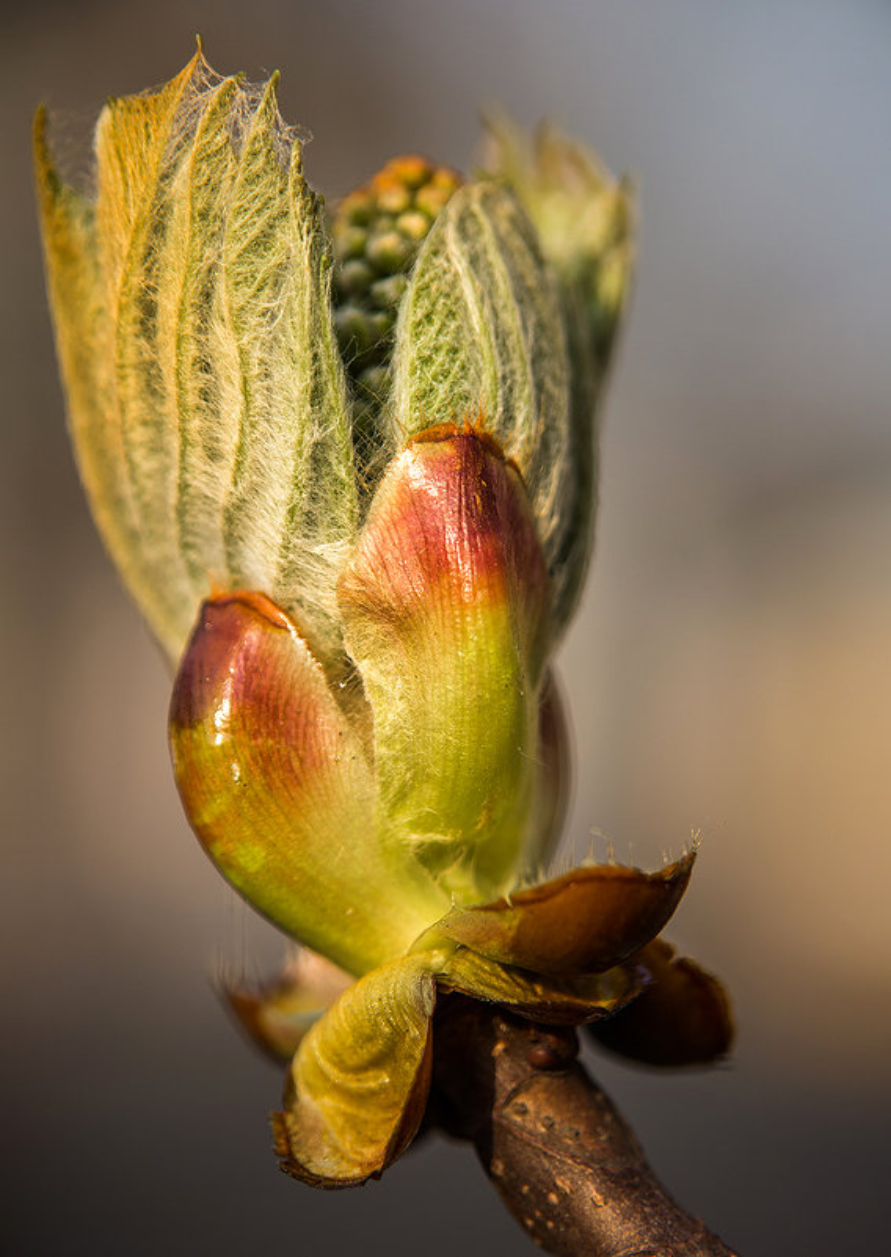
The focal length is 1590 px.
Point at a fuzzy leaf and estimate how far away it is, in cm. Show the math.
Position in the image: (206, 357)
Opposite edges: (168, 83), (328, 663)
Apparent size = √((328 − 168)² + (663 − 83)²) = 602 px
Actual size ≈ 3.1 cm
Distance = focal length × actual size / apparent size = 1590 × 3.1 / 602 = 8.2 cm
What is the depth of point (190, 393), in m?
0.083
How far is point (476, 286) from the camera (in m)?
0.083
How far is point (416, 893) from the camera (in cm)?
8.2
